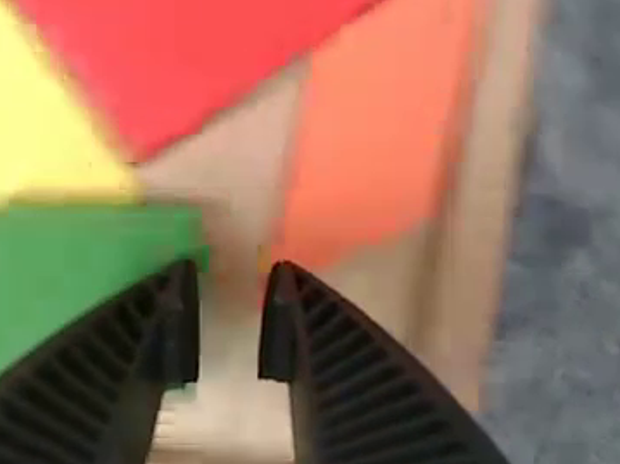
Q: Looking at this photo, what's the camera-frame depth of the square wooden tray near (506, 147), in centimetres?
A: 14.2 cm
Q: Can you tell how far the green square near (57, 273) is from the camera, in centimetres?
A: 12.7 cm
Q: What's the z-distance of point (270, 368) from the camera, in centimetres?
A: 12.0 cm
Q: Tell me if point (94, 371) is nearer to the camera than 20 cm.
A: yes
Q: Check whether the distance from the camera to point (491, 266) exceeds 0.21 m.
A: no
